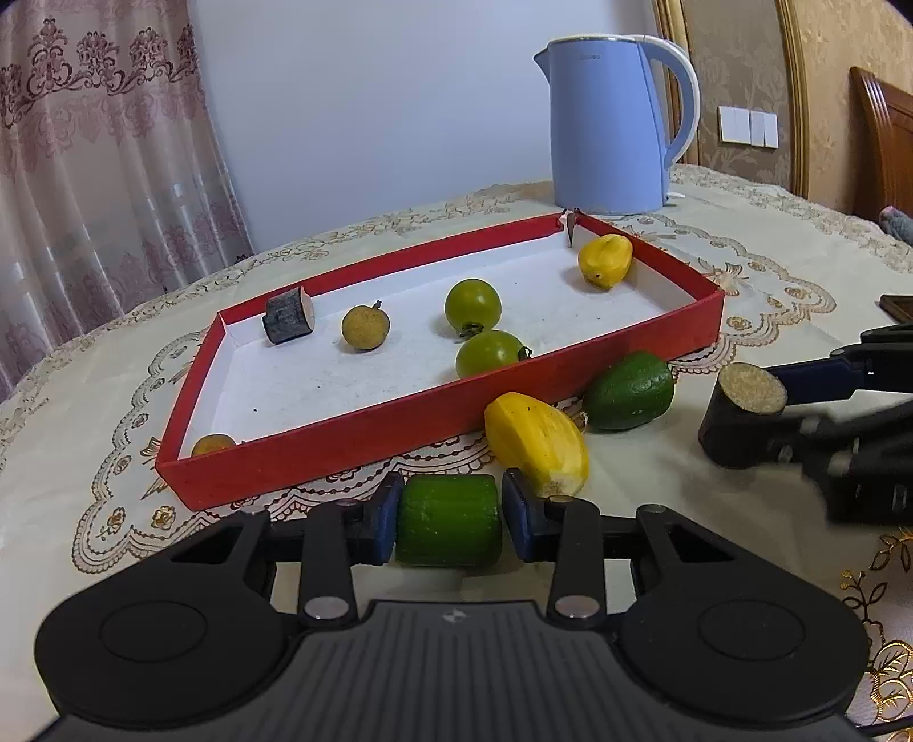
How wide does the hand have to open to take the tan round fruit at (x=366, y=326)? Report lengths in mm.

around 31 millimetres

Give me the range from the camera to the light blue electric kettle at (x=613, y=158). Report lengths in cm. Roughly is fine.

around 43 centimetres

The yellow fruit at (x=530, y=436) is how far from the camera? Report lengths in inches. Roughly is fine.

around 6 inches

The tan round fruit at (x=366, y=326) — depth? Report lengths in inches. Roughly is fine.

around 10 inches

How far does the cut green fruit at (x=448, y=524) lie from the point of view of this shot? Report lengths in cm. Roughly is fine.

around 13 centimetres

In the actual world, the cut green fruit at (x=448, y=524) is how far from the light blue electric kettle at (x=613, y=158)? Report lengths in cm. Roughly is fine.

around 48 centimetres

